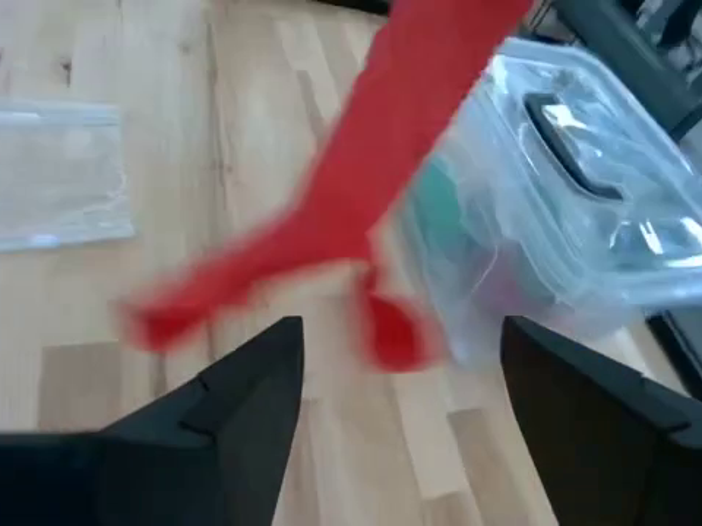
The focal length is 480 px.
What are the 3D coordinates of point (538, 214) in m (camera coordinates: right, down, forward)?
(0.114, -0.030, 0.281)

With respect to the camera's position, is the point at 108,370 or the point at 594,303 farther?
the point at 108,370

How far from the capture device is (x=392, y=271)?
0.415 meters

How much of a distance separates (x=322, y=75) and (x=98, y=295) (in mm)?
357

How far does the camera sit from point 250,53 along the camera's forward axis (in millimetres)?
525

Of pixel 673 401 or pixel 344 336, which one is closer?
pixel 673 401

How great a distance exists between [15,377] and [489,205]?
317mm

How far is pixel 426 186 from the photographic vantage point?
1.405 feet

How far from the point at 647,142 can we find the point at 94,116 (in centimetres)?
46.4

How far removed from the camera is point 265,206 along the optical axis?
16.24 inches

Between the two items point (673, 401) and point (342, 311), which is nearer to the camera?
point (673, 401)

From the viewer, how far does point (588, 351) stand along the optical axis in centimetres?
8.3

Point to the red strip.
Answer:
(379, 190)

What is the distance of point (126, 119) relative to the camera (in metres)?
0.417

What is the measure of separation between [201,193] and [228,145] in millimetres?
65

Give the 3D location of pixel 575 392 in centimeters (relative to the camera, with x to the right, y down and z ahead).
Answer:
(3.6, 2.1, 7.5)

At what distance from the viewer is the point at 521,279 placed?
0.310 metres

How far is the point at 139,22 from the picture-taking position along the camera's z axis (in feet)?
1.623
